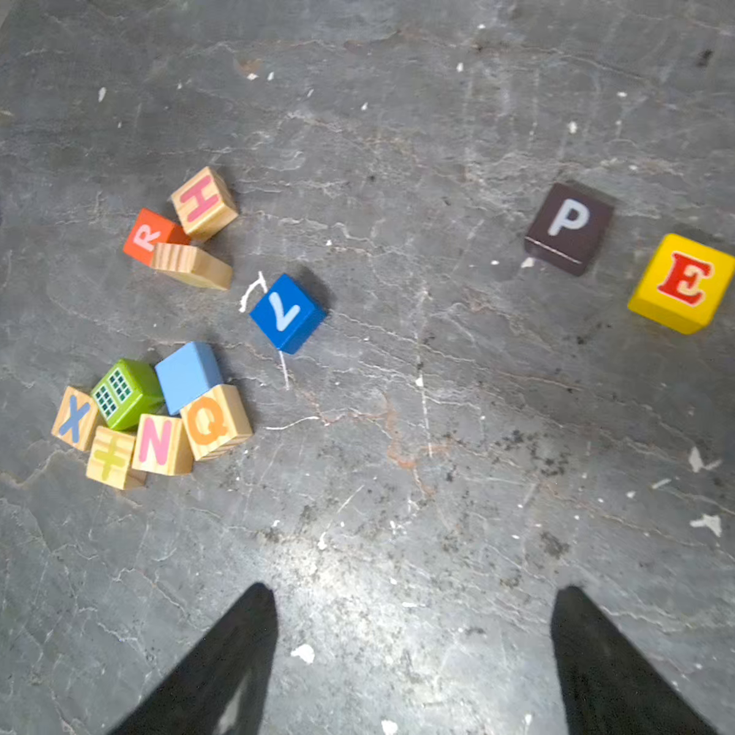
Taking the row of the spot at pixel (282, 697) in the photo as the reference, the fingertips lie above it.
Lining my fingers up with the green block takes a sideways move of 0.167 metres to the left.
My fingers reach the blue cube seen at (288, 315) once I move 0.072 metres to the left, 0.013 metres up and 0.145 metres forward.
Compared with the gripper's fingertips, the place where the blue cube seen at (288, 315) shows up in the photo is higher.
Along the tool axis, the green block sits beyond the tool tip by 0.140 metres.
